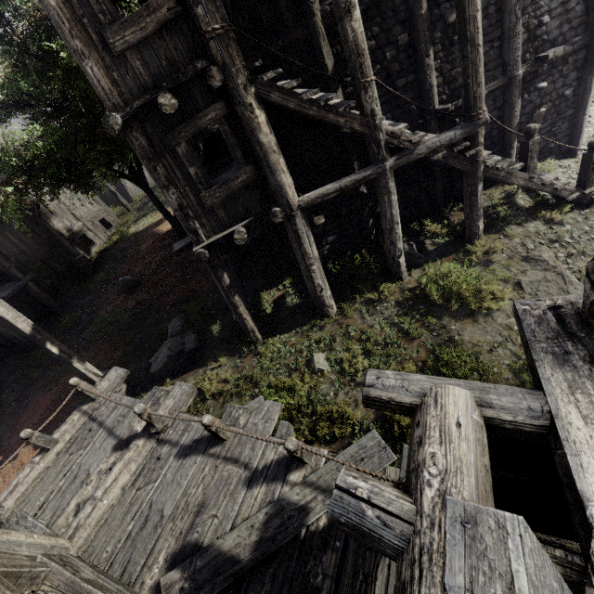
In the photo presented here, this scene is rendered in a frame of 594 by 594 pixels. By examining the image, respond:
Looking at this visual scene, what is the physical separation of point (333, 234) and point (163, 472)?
25.8 ft

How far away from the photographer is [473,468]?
1.50 m

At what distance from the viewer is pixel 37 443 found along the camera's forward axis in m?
5.79

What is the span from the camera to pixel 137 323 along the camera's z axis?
12477 millimetres

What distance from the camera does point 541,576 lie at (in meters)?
1.11

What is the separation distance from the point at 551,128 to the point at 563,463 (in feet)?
40.5

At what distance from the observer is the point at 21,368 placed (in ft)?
45.0

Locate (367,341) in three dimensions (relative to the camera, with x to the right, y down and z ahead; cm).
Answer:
(183, 115, 775)

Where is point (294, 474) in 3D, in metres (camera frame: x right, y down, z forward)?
(-0.03, 2.60, 4.35)

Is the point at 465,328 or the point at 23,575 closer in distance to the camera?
the point at 23,575

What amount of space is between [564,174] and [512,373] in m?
8.04

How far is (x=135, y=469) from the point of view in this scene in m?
5.12

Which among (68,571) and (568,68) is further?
(568,68)

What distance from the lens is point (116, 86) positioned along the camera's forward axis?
17.2 ft

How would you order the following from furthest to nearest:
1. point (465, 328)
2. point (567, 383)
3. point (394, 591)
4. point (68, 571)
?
point (465, 328) > point (68, 571) > point (567, 383) > point (394, 591)

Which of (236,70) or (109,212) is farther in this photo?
(109,212)

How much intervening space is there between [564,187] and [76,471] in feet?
44.2

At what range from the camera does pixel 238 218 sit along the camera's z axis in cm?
692

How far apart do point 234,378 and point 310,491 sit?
4777mm

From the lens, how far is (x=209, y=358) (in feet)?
30.7

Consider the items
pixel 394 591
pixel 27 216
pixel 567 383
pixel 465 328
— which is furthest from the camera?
pixel 27 216

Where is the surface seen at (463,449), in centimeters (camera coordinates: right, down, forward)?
(88, 81, 157)

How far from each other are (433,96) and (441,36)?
1289mm
